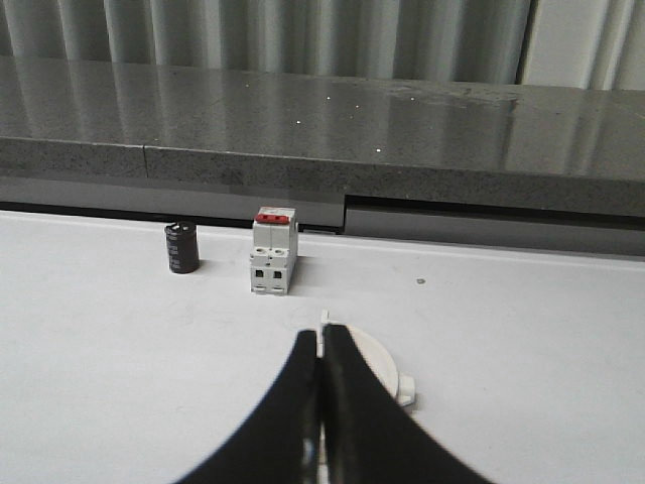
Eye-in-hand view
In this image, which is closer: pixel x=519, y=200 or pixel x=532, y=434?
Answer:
pixel x=532, y=434
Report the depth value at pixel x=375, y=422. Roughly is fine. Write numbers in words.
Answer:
seven centimetres
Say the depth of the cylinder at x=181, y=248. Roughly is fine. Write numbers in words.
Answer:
fifty centimetres
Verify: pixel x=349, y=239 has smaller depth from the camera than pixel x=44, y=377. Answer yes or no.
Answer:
no
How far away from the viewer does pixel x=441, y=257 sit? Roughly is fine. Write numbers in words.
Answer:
fifty-six centimetres
